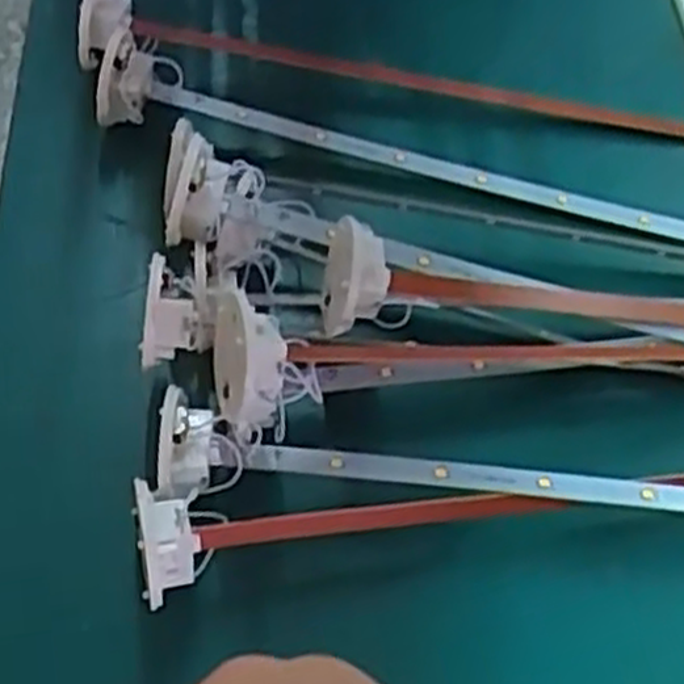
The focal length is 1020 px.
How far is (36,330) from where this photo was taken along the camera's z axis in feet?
1.28

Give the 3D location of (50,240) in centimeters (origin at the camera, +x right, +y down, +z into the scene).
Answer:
(-11.7, -4.0, 40.7)

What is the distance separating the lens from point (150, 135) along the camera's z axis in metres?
0.42

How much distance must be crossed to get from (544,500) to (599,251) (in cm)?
11.3

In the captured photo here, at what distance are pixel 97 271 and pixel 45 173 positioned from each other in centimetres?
5.0

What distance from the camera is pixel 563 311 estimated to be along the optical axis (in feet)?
1.18

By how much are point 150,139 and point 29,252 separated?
67mm

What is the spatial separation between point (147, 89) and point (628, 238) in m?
0.20

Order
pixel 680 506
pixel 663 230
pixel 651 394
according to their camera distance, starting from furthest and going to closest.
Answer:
1. pixel 663 230
2. pixel 651 394
3. pixel 680 506

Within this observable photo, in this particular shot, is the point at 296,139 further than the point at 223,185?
Yes

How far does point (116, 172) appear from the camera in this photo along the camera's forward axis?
1.344ft

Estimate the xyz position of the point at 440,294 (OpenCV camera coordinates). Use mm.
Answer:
(33, -16, 351)

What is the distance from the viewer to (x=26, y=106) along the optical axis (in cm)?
43.0

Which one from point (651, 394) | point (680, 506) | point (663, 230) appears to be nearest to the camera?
point (680, 506)

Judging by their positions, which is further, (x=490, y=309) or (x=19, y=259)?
(x=19, y=259)

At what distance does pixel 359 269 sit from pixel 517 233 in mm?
92

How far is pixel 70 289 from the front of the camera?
0.40 m

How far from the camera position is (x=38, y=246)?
0.41m

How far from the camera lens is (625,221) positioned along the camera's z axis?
41.3cm

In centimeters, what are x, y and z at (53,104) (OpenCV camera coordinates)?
(-12.0, -9.8, 42.4)

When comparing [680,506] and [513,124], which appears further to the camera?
[513,124]

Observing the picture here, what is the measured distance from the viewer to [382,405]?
0.36m

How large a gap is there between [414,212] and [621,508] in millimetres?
138
